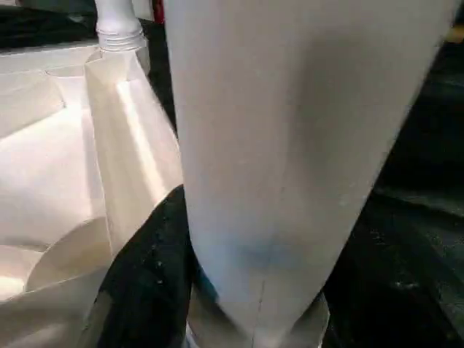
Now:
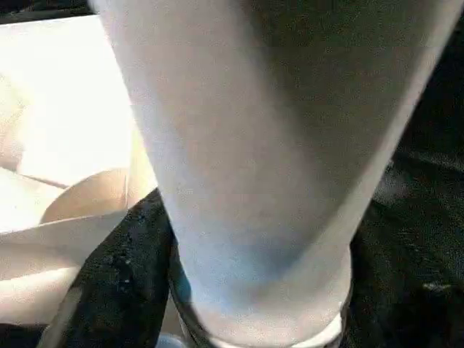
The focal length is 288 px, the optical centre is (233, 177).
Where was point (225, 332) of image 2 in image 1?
out of view
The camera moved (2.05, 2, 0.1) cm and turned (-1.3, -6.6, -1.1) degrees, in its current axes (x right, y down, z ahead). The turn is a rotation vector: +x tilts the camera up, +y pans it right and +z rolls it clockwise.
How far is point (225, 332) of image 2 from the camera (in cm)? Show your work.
Same point in image 1: out of view, so can't triangulate
Estimated depth ≈ 7.7 cm
